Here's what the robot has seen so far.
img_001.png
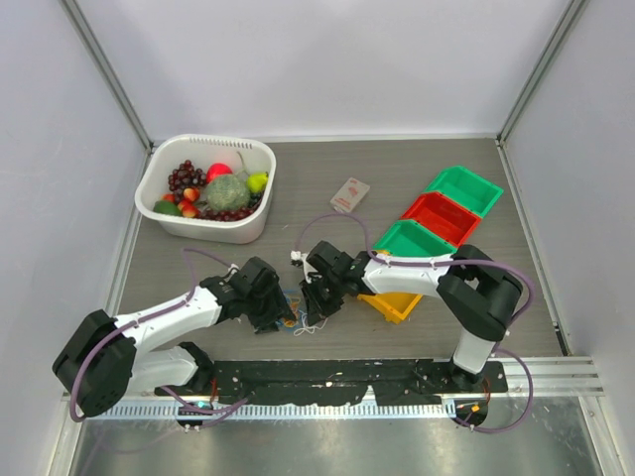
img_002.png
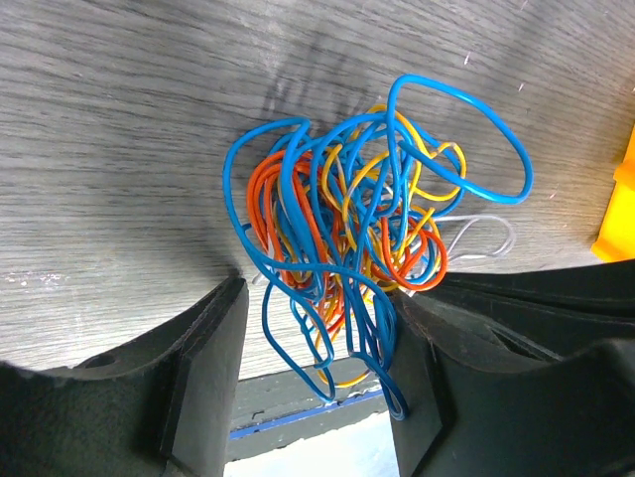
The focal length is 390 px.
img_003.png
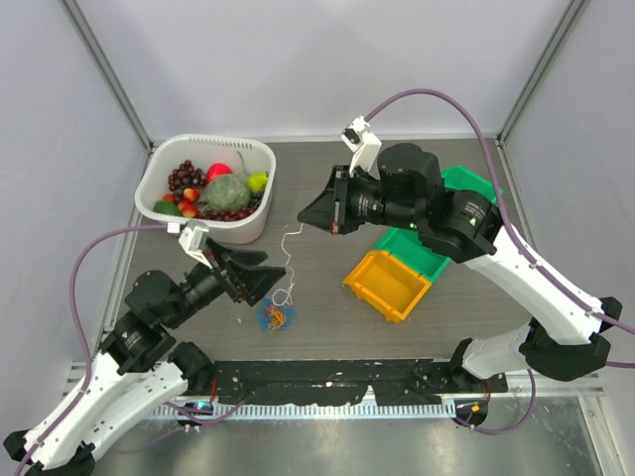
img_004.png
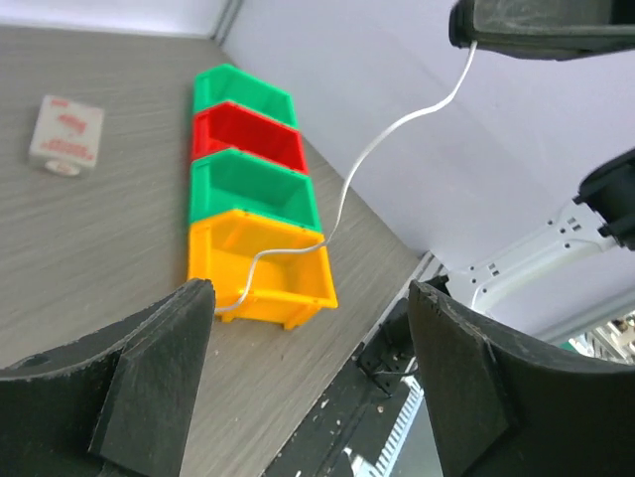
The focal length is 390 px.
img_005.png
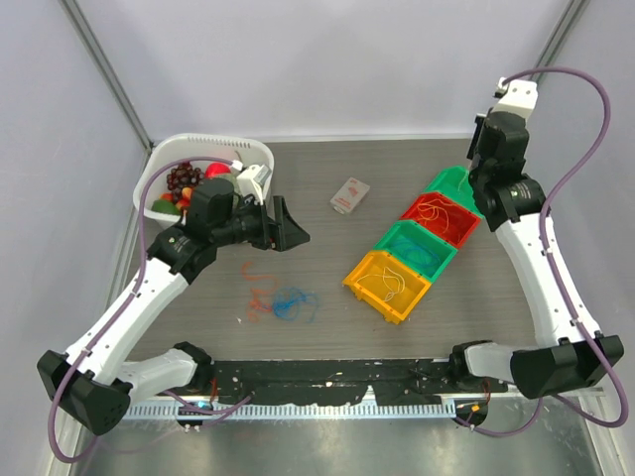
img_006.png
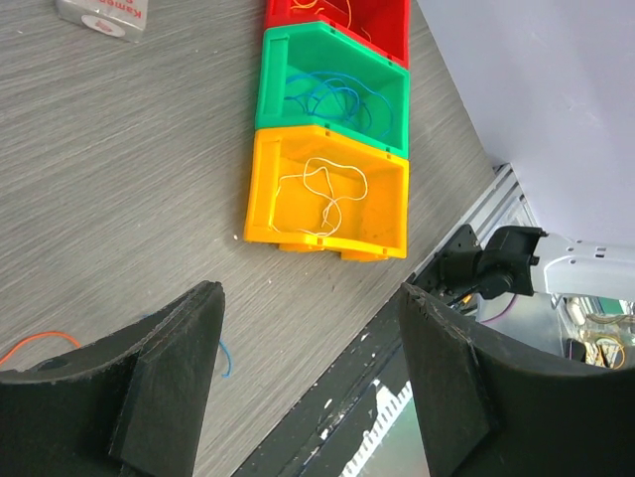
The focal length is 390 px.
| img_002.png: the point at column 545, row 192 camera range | 8 inches. |
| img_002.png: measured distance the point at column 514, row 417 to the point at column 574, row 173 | 8 inches. |
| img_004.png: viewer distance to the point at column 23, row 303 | 15 inches. |
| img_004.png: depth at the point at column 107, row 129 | 22 inches. |
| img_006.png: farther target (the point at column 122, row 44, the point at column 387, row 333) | The point at column 387, row 333. |
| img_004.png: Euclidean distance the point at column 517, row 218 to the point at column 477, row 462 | 30 inches. |
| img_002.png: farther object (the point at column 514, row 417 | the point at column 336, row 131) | The point at column 336, row 131. |
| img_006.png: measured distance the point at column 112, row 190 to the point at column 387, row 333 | 15 inches. |
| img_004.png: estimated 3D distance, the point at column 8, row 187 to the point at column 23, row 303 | 6 inches. |
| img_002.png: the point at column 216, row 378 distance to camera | 4 inches. |
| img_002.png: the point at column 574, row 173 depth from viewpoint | 8 inches. |
